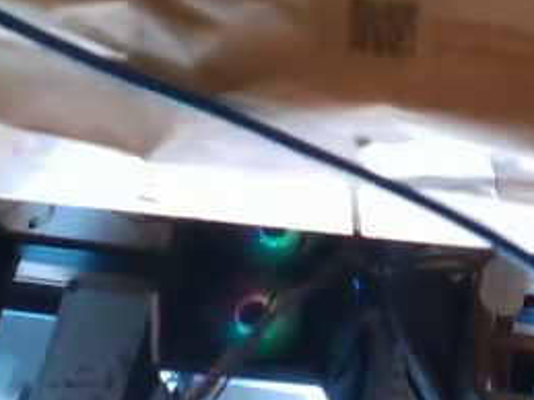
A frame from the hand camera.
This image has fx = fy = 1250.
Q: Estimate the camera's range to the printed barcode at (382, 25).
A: I'd say 0.428 meters.
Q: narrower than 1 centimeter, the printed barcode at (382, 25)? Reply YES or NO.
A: NO
